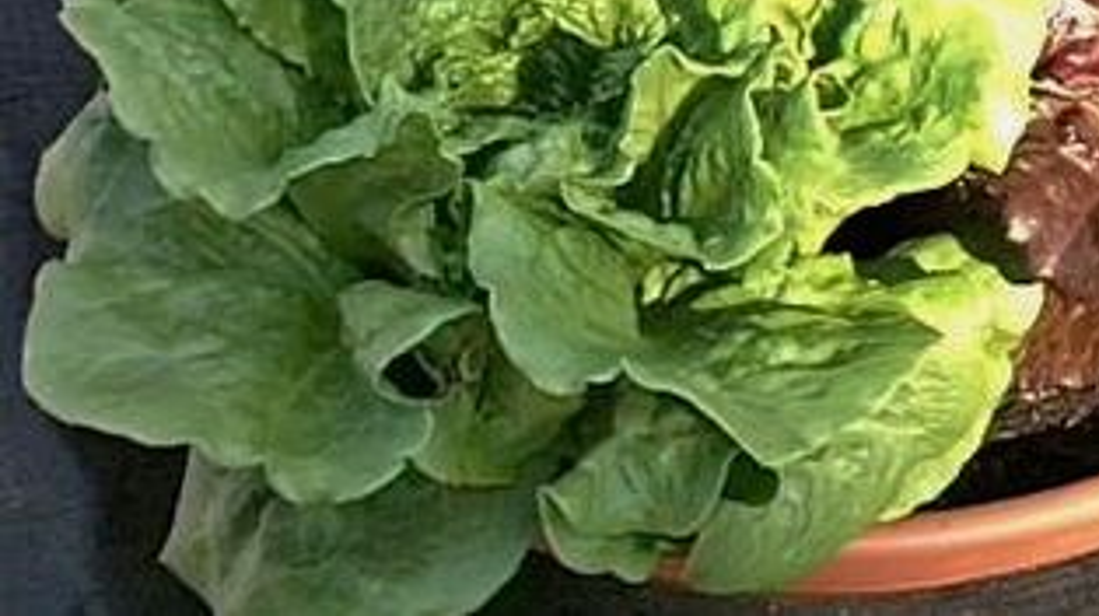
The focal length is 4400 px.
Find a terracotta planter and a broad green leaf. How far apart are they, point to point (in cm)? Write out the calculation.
Terracotta planter: at (1093, 502), depth ≈ 124.1 cm
Broad green leaf: at (218, 351), depth ≈ 120.1 cm
Gap in the image plane ≈ 24.6 cm
Depth gap = 124.1 - 120.1 = 4.0 cm
Straight-line distance = sqrt(gap in the image plane^2 + depth gap^2) = sqrt(24.6^2 + 4.0^2) = 24.9 cm
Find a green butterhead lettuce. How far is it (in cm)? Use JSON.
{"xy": [530, 138], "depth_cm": 118.6}
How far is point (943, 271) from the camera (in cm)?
120.9
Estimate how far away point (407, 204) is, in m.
1.191
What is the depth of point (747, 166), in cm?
117.0
